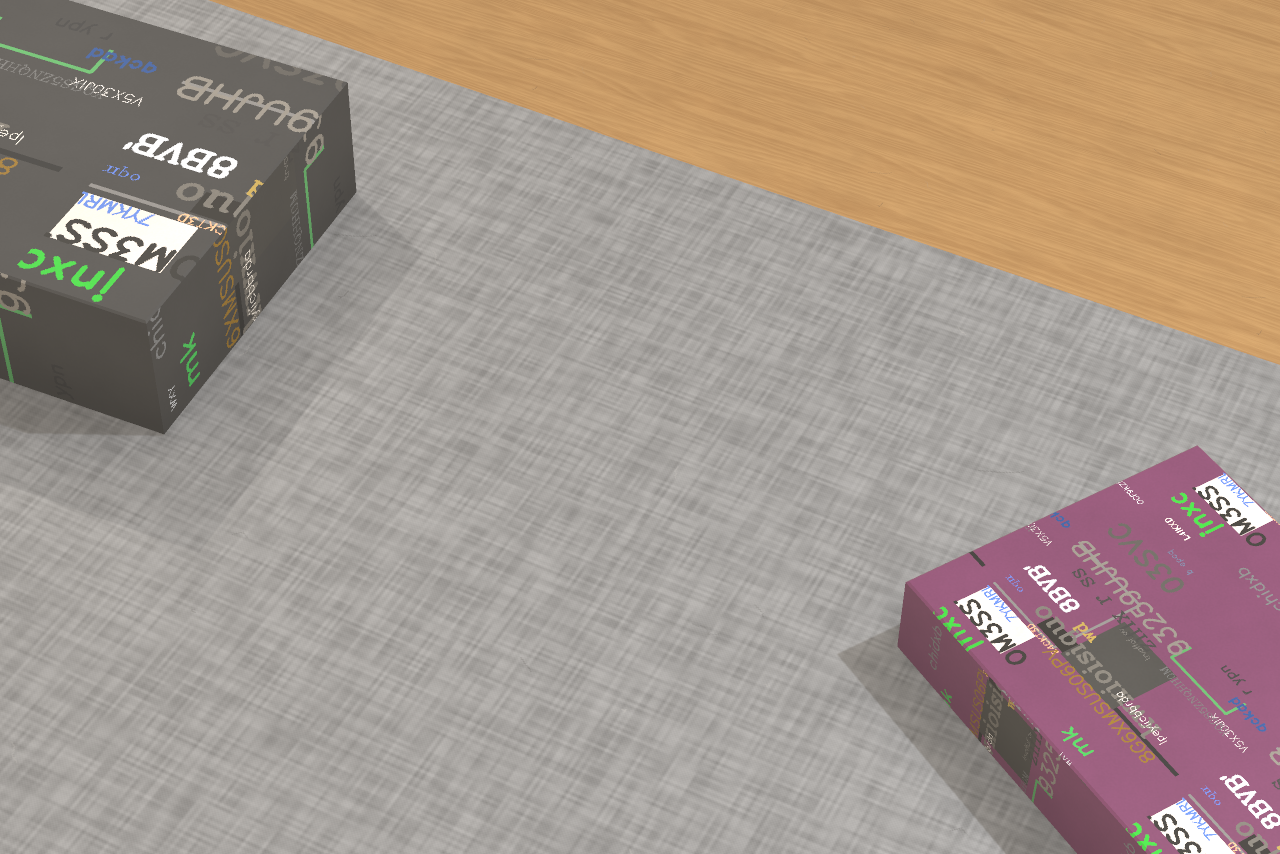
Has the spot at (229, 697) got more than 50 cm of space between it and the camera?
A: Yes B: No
A

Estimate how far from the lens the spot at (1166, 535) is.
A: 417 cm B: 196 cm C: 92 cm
C

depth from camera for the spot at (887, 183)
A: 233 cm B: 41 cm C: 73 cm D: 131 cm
A

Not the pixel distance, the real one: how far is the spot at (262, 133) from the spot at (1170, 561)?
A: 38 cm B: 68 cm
A

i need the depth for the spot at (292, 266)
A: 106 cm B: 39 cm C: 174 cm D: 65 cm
A

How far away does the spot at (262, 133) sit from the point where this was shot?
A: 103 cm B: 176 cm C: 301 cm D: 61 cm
A

